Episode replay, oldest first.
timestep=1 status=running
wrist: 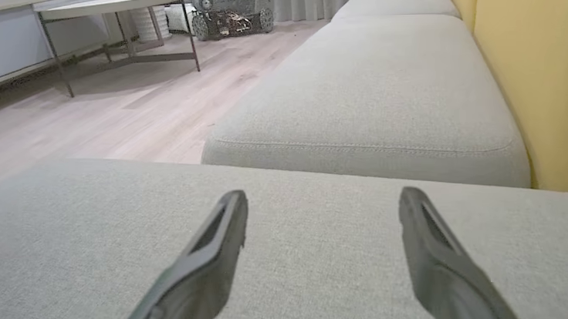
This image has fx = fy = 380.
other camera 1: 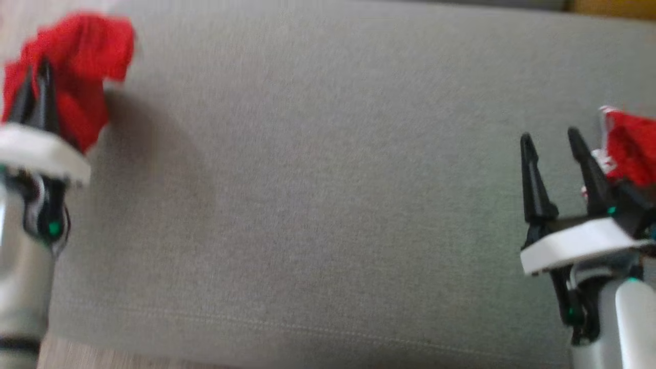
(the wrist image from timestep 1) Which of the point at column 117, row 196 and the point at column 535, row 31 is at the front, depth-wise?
The point at column 117, row 196.
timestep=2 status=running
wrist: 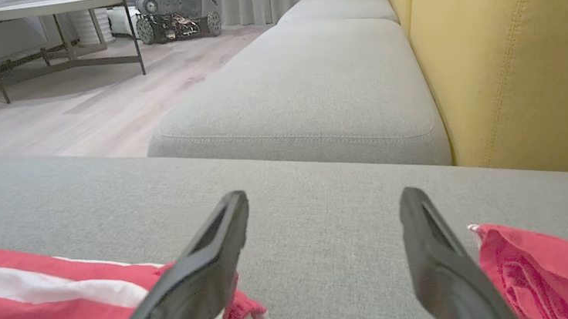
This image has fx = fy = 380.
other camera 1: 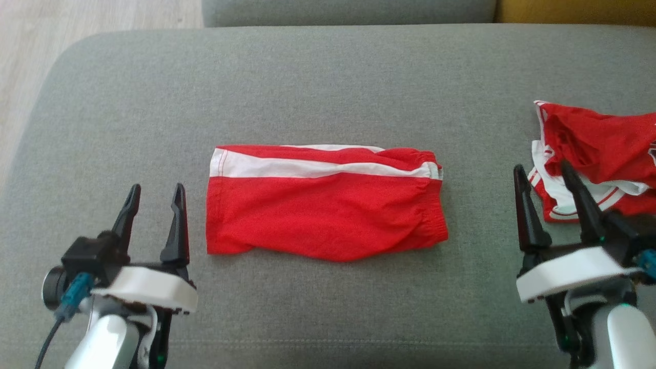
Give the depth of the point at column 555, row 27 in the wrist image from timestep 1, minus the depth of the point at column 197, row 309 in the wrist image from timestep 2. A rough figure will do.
45 cm.
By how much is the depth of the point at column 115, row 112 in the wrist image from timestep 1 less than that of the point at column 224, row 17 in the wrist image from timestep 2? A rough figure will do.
191 cm.
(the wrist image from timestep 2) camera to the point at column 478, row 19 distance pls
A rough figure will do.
Around 56 cm.
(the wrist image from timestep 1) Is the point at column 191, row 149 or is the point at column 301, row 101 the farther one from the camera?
The point at column 191, row 149.
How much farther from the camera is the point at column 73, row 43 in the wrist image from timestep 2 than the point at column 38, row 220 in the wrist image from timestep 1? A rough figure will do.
262 cm.
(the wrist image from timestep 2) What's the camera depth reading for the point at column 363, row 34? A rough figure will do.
Around 121 cm.
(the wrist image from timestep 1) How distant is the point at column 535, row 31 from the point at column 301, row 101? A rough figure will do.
Around 43 cm.
